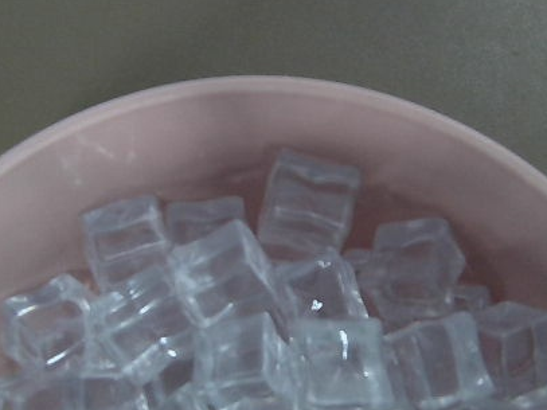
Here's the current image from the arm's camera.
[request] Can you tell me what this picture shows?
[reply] A pink bowl filled with clear cubes that look like ice sits on a plain greyish surface.
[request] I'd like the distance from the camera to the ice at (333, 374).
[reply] 6.2 in
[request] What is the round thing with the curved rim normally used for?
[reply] It is a bowl, normally used for holding food or other loose items.
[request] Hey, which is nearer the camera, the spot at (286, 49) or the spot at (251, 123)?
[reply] the spot at (251, 123)
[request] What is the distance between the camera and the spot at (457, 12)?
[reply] 9.7 in
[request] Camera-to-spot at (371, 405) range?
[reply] 6.1 in
